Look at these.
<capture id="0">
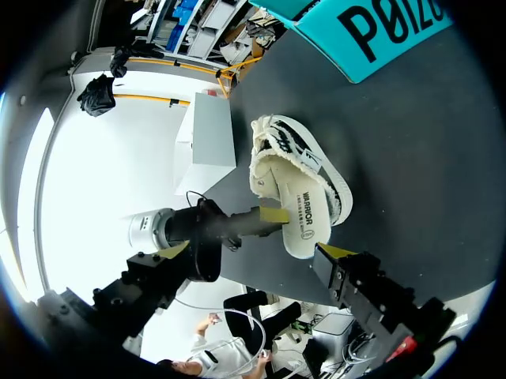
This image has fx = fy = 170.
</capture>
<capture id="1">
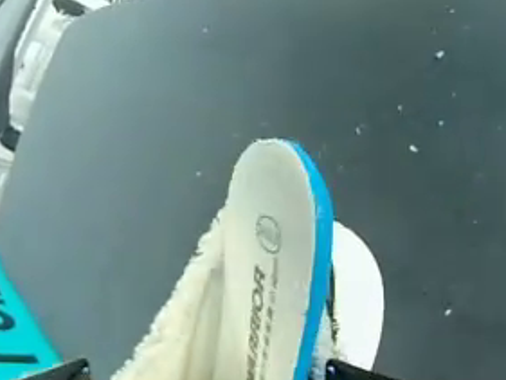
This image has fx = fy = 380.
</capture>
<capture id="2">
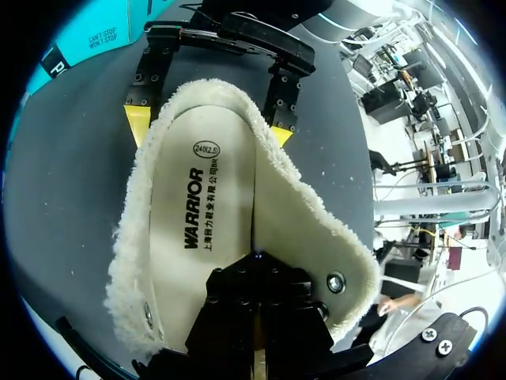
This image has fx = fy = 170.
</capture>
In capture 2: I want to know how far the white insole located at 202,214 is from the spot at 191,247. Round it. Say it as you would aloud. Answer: One inch.
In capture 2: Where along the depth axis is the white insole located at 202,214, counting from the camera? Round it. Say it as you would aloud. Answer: Four inches.
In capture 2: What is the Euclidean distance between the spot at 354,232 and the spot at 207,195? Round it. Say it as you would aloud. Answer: Eight inches.
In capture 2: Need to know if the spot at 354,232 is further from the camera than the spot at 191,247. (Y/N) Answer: Y.
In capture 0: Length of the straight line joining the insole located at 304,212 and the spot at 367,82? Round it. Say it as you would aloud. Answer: Nine inches.
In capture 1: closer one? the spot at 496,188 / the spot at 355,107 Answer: The spot at 496,188.
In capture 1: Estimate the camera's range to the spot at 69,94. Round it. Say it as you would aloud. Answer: Seventeen inches.
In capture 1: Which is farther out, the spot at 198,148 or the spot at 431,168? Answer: The spot at 198,148.
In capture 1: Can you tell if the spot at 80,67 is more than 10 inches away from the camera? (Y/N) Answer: Y.
